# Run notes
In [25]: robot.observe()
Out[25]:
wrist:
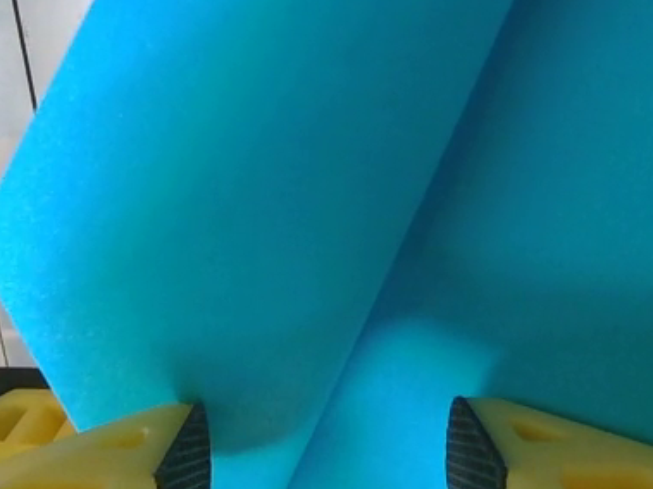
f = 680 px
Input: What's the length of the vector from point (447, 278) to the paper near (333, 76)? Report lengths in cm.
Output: ~3.6 cm
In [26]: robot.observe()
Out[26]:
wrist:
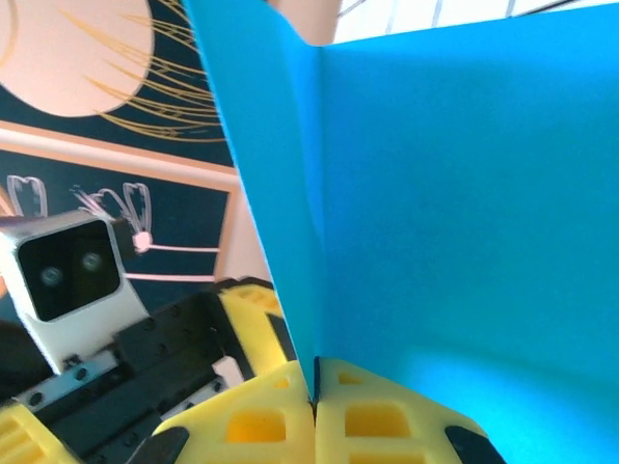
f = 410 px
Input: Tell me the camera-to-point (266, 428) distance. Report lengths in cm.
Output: ~7.2 cm
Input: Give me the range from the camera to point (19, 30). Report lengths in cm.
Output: ~58.7 cm
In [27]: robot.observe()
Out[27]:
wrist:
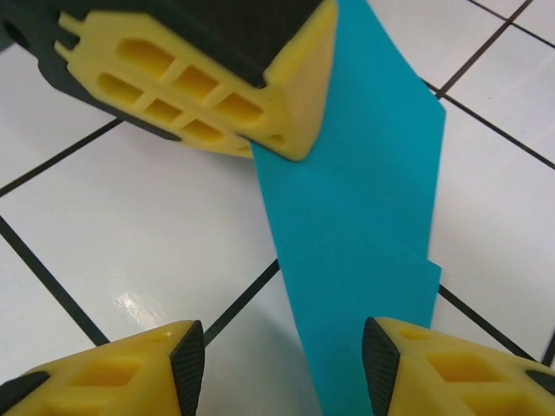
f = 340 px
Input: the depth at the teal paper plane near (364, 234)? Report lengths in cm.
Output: ~11.5 cm
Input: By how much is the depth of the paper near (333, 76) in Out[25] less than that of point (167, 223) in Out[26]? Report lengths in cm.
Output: 62.9 cm
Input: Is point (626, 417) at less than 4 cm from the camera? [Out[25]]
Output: No
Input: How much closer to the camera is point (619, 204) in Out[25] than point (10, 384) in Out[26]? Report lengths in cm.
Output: 14.9 cm
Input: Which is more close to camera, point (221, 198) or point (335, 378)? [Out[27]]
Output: Point (335, 378)
